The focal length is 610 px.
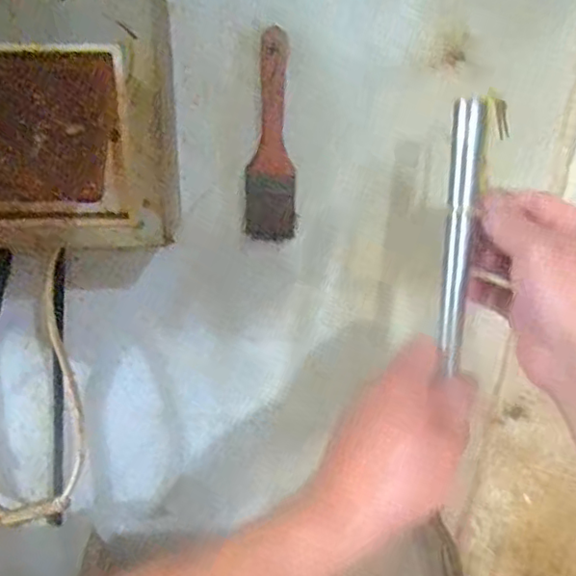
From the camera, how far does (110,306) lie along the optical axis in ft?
1.889

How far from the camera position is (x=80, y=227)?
1.483ft

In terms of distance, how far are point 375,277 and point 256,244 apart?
122 mm

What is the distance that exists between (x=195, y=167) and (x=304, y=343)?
202 mm

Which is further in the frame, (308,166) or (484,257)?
(308,166)

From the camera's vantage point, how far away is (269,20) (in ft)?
1.631

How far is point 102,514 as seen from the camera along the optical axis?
647mm

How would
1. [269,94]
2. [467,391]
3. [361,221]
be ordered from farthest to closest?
[361,221] → [269,94] → [467,391]

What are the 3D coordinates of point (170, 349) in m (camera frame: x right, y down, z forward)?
(-0.115, 0.060, 0.592)

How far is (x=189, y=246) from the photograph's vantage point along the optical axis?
55.7 centimetres

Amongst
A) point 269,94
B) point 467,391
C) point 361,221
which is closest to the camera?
point 467,391

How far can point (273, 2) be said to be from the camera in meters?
0.493

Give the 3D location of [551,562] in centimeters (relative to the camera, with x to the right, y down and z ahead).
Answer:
(28.0, 29.2, 64.5)

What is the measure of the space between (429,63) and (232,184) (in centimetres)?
19.7

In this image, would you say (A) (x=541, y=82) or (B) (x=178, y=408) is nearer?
(A) (x=541, y=82)

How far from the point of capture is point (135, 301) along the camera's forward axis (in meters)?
0.574

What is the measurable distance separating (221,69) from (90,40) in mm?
124

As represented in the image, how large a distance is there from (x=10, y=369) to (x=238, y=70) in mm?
352

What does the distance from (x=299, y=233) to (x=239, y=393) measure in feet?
0.578

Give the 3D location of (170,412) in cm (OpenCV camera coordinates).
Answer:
(-11.9, 12.7, 61.5)

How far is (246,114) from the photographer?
0.523 metres

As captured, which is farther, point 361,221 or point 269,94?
point 361,221

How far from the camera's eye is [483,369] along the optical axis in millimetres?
627
